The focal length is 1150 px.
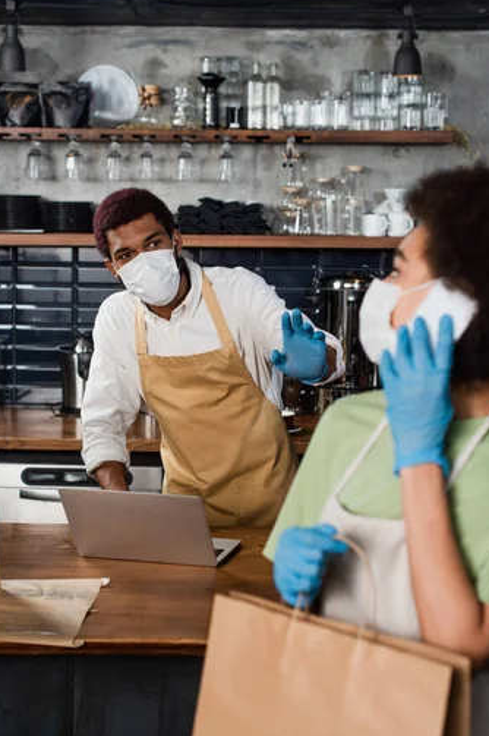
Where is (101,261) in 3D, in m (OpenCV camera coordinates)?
(-0.70, -0.52, 5.62)

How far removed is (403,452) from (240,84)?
4360 mm

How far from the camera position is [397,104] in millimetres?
5388

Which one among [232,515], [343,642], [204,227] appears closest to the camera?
[343,642]

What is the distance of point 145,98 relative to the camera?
553cm

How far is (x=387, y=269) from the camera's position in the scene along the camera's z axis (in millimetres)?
5581

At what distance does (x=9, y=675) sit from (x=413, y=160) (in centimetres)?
412

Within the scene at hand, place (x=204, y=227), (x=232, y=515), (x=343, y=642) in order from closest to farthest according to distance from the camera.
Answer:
(x=343, y=642) → (x=232, y=515) → (x=204, y=227)

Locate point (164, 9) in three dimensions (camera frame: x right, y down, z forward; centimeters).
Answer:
(-37, -167, 532)

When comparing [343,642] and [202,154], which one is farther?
[202,154]

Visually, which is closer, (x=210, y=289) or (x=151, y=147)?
(x=210, y=289)

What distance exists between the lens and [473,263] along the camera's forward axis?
143 cm

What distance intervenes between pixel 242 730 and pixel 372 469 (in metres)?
0.38

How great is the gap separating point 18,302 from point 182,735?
3833 millimetres

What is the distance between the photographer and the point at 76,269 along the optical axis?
569cm

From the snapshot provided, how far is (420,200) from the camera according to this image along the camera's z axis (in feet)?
4.91

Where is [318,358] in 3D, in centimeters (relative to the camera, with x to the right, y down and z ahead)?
(19, -2, 287)

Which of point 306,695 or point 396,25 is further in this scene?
point 396,25

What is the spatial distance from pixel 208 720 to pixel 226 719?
26 millimetres

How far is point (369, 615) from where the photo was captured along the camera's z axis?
1.53 m

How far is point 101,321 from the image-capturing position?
3329mm

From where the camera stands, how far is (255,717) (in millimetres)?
1443

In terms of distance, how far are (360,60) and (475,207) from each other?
4.41m
